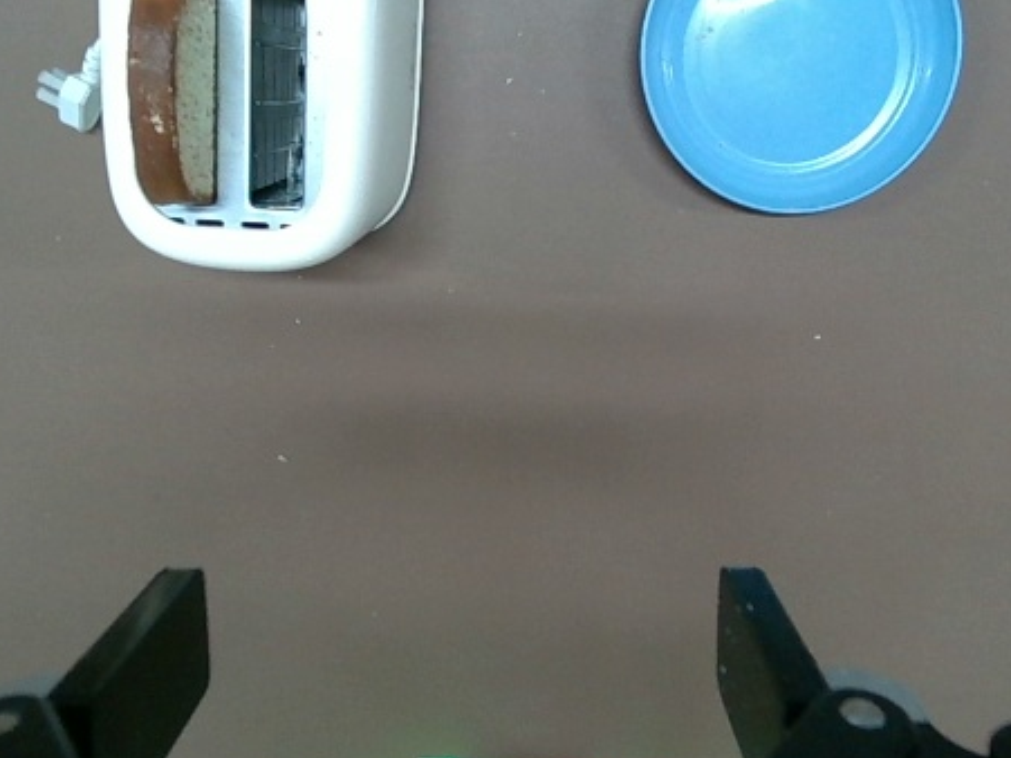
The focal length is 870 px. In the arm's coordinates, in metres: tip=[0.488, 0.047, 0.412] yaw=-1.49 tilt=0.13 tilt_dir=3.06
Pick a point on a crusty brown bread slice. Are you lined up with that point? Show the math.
Crusty brown bread slice: at (171, 7)
Spot straight below the gripper: (518, 214)
Gap right in the picture ~ -0.135 m
Gap up in the picture ~ 0.121 m
Picture right, in the arm's axes = (cos(yaw), sin(yaw)) = (cos(-1.49), sin(-1.49)) = (0.081, -0.997)
Picture up, in the arm's axes = (-sin(yaw), cos(yaw)) = (0.997, 0.081)
Move = gap right * picture right + gap up * picture up = -0.135 * (0.081, -0.997) + 0.121 * (0.997, 0.081) = (0.110, 0.144) m
New position = tip + move = (0.488, 0.047) + (0.110, 0.144) = (0.598, 0.191) m
Distance to move = sqrt(0.110**2 + 0.144**2) = 0.181 m
Lined up (within 0.02 m)? 0.181 >= 0.02, so no
